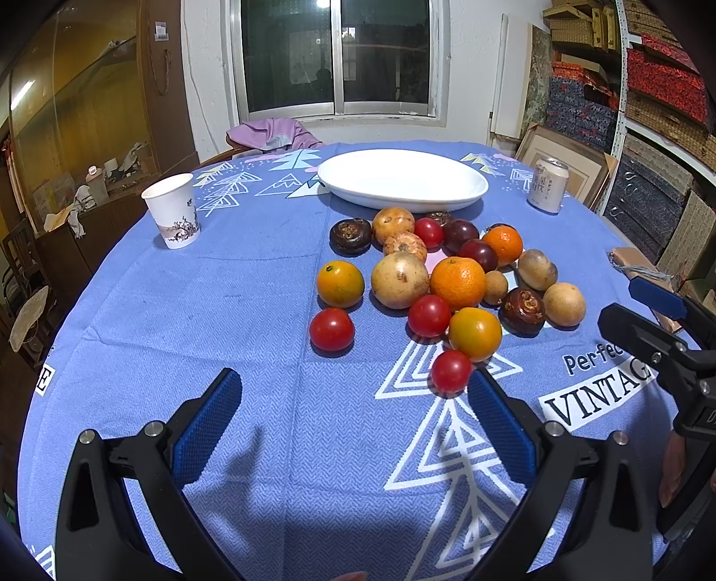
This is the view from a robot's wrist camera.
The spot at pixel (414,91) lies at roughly 1.2m from the camera.
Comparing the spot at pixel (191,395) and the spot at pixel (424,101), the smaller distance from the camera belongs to the spot at pixel (191,395).
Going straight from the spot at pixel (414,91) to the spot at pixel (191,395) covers 1.7m.
